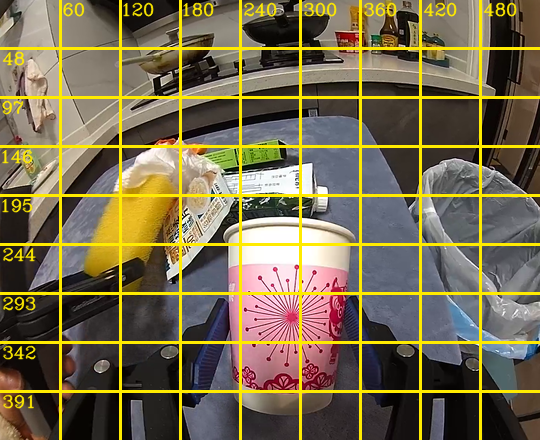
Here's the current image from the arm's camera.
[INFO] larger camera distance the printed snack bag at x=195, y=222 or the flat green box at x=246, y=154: The flat green box.
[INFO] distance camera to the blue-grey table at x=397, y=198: 26.3 cm.
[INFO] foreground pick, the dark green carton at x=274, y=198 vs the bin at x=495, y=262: The dark green carton.
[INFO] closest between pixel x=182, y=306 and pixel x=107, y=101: Pixel x=182, y=306.
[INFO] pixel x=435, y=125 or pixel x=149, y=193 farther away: Pixel x=435, y=125.
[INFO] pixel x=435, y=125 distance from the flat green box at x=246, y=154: 69.6 cm.
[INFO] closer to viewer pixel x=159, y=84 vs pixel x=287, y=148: Pixel x=287, y=148.
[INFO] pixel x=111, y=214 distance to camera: 22.3 cm.
